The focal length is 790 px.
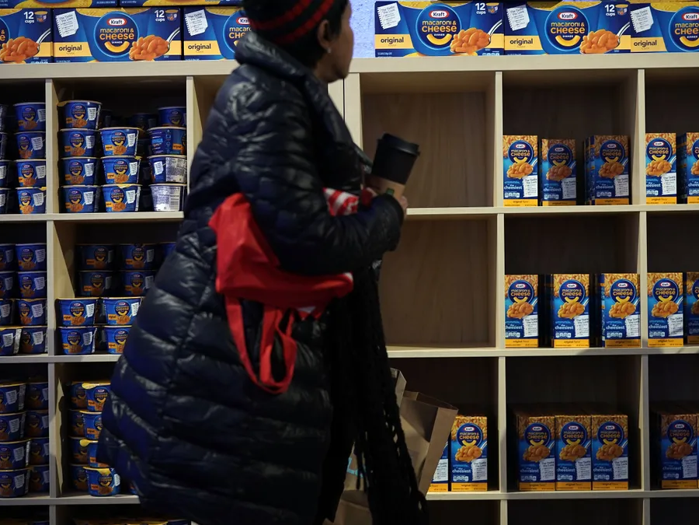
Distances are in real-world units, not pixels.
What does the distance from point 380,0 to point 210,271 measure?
176cm

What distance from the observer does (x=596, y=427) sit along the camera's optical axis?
2.63 metres

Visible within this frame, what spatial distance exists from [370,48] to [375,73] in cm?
61

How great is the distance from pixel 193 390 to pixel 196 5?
186 centimetres

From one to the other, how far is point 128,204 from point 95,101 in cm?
46

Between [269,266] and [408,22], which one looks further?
[408,22]

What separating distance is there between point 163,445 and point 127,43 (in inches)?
73.7

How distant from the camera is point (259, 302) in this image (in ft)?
4.18

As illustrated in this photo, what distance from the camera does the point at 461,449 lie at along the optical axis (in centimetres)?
266

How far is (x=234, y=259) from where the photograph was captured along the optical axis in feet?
3.98

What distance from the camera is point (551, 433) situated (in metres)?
2.64

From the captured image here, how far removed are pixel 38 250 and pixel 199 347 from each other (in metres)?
1.72

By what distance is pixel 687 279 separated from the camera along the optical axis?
2.64 m

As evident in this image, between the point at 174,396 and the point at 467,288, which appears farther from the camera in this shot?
the point at 467,288

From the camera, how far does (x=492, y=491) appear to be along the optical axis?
2.63 metres

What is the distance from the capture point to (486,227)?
301 centimetres

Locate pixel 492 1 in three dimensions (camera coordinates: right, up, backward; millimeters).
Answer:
(491, 894, -2684)

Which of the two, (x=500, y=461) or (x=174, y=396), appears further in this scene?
(x=500, y=461)

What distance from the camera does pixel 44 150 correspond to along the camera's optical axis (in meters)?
2.77

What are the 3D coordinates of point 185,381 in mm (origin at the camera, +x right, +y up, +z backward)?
(-258, -187, -1257)

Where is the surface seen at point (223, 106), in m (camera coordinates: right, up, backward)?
(-0.20, 0.25, -1.27)
